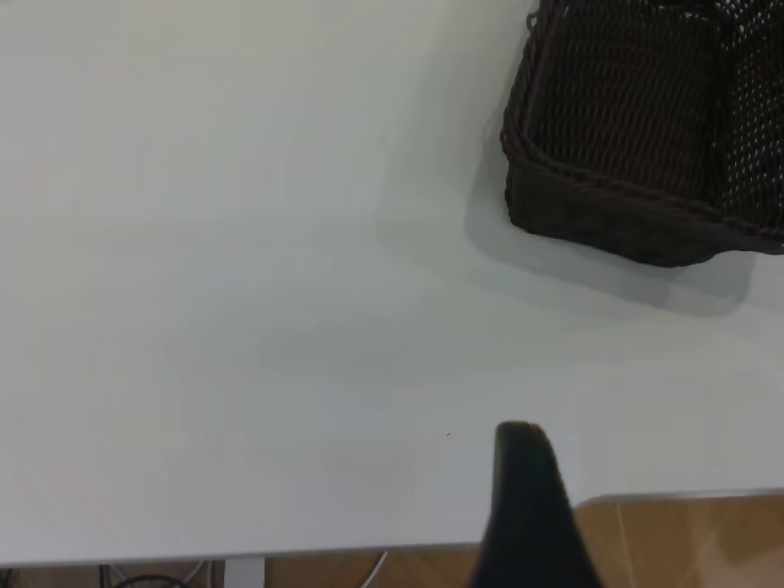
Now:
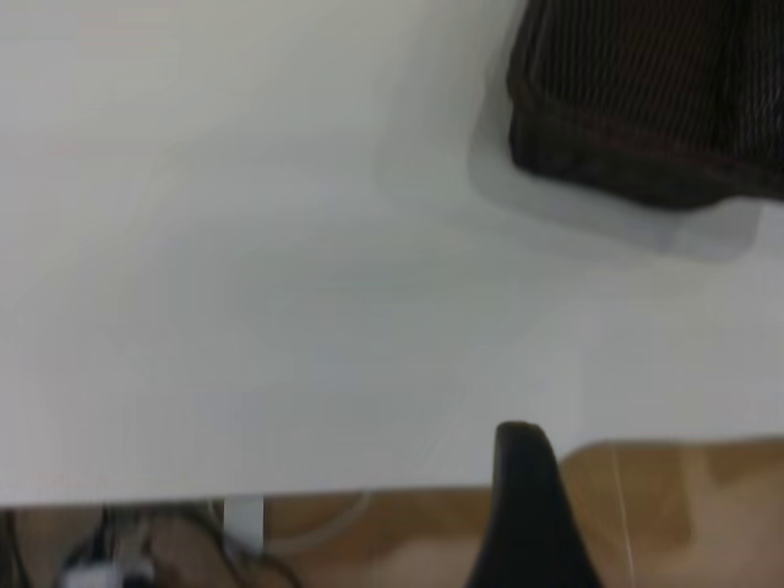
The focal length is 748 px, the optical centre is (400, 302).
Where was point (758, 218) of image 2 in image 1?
[751, 272]
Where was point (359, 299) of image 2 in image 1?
[359, 351]
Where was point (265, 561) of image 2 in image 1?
out of view
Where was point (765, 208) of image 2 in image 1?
[756, 263]
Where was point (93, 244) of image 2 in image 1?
[98, 299]
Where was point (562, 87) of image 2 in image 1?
[555, 149]
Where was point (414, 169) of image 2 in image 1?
[413, 227]
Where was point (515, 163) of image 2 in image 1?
[511, 221]
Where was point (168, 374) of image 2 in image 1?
[167, 426]
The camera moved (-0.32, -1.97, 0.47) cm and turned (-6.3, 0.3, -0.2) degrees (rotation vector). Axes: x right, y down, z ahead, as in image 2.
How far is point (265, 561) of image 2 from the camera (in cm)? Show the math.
Match in image 1: out of view, so can't triangulate
Depth by eye: about 118.0 cm
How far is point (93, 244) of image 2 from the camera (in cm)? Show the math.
Match in image 1: (98, 299)
Lens distortion: small
With the camera's turn undone = (98, 299) rotated by (6.3, -0.3, 0.2) degrees = (92, 215)
Disparity in y = 215 - 244 = -29 px
Pixels from centre = 215 - 302 = -87 px
Depth = (focal length * move down - pixels from centre * move ahead) / disparity = (748 * (-1.97) - (-87) * 0.47) / (-29) = (-1473.56 - (-40.89)) / (-29) = -1432.67 / (-29) = 49.4 cm
